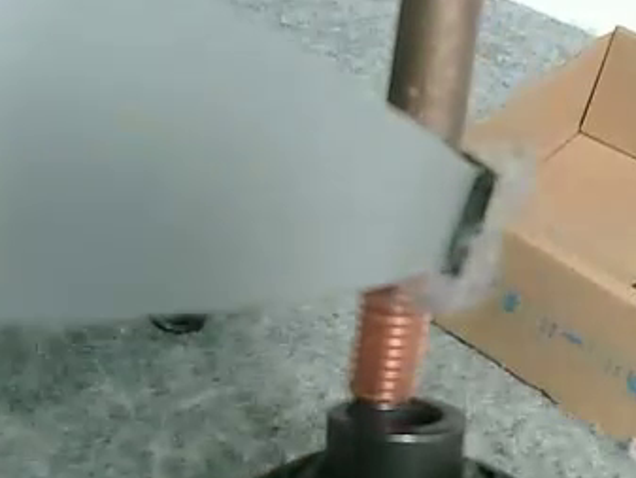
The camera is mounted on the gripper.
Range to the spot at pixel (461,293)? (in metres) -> 0.106 metres
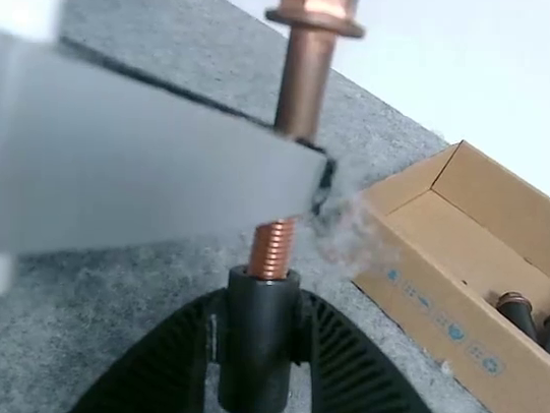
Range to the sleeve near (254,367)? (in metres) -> 0.111 metres
